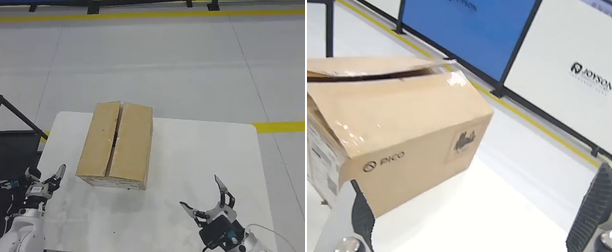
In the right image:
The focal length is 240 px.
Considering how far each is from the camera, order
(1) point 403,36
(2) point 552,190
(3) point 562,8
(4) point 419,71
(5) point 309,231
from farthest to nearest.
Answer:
(1) point 403,36 > (3) point 562,8 > (2) point 552,190 > (4) point 419,71 > (5) point 309,231

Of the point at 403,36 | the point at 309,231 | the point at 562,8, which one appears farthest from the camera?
the point at 403,36

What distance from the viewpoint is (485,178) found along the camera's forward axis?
55.2cm

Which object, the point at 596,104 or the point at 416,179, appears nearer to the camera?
the point at 416,179

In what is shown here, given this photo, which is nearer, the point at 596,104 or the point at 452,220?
the point at 452,220

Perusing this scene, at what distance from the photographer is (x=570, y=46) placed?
7.009ft

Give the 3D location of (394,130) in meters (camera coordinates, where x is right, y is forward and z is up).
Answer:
(-0.089, 0.340, -0.010)

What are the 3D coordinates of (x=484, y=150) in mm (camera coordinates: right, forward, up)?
(163, 1655, -189)

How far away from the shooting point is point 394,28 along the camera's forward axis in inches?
119.25

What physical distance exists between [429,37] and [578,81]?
1744 mm

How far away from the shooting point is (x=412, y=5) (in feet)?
9.552

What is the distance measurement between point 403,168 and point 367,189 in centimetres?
5.8

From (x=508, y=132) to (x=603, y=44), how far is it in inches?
44.45

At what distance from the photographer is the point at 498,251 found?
408 mm

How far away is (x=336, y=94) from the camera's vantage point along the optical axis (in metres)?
0.352

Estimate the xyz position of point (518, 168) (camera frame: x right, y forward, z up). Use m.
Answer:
(0.400, 1.620, -0.311)

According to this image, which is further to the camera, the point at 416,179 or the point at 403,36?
the point at 403,36

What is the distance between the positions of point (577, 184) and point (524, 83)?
3.977ft

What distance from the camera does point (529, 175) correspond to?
5.235 ft

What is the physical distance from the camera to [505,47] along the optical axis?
248.4 centimetres

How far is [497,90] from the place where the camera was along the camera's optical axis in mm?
2581

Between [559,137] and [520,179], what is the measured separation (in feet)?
2.948

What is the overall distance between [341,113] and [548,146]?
6.285 ft
